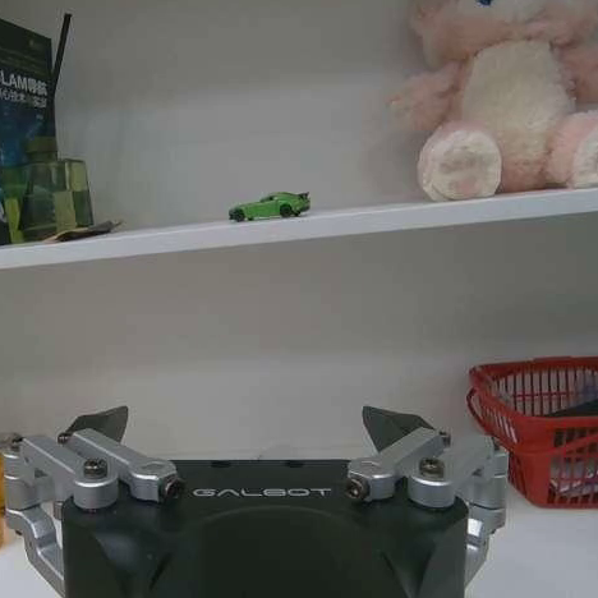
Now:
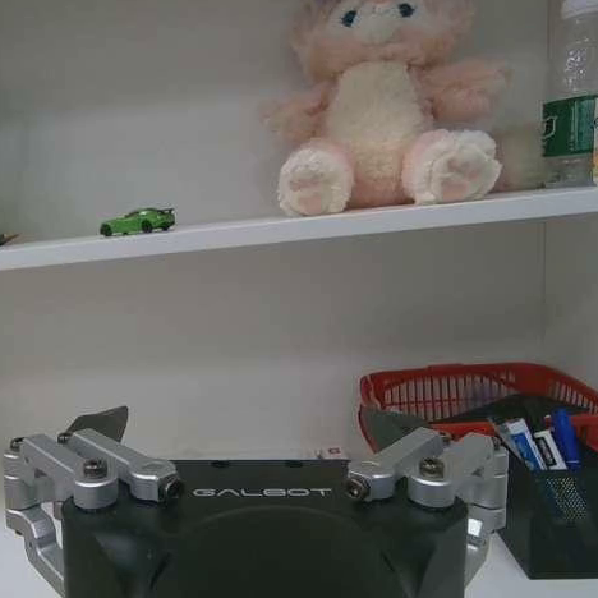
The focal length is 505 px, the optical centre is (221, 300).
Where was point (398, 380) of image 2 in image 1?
[504, 372]
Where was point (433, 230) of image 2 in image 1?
[546, 219]
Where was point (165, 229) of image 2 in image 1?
[297, 214]
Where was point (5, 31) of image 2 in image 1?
[106, 13]
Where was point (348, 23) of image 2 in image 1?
[486, 2]
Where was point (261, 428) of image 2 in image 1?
[357, 422]
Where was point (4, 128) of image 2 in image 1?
[101, 113]
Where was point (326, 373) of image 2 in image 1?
[428, 366]
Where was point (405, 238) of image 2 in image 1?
[516, 227]
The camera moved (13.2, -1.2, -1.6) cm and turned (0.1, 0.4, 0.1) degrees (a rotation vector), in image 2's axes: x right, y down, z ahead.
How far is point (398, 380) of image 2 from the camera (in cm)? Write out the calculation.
In image 1: (504, 372)
Lens distortion: small
With the camera's turn undone = (504, 372) rotated by (-0.1, -0.4, -0.1) degrees = (500, 372)
Disparity in x = 500 - 398 = 102 px
Pixels from centre = 500 - 221 = 279 px
Depth = (focal length * move right - pixels from centre * move ahead) / disparity = (505 * 13.2 - 279 * (-1.6)) / 102 = (6666 - (-446.4)) / 102 = 7112.4 / 102 = 69.7 cm
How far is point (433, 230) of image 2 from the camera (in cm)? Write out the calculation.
In image 1: (546, 219)
Lens distortion: small
With the camera's turn undone = (546, 219) rotated by (-0.1, -0.4, -0.1) degrees = (541, 220)
Disparity in x = 541 - 433 = 108 px
Pixels from centre = 541 - 221 = 320 px
Depth = (focal length * move right - pixels from centre * move ahead) / disparity = (505 * 13.2 - 320 * (-1.6)) / 108 = (6666 - (-512)) / 108 = 7178 / 108 = 66.5 cm
